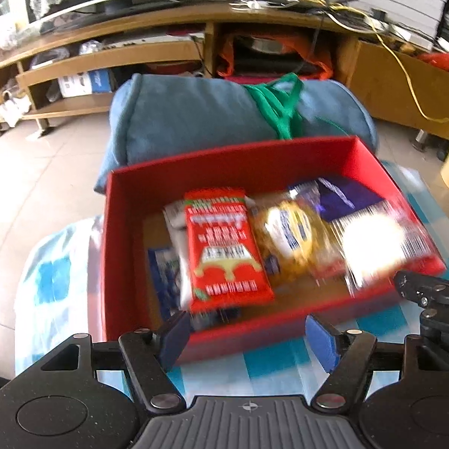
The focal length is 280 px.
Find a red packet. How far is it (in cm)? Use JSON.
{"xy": [222, 247], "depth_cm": 22.8}
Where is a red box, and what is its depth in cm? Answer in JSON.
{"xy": [235, 165], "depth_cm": 28.5}
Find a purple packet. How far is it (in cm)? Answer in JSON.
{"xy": [344, 195], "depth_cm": 28.4}
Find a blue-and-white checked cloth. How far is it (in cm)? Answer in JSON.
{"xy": [276, 362], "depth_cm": 23.0}
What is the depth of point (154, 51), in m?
0.583
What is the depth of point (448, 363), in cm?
6.7
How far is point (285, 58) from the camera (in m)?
0.702
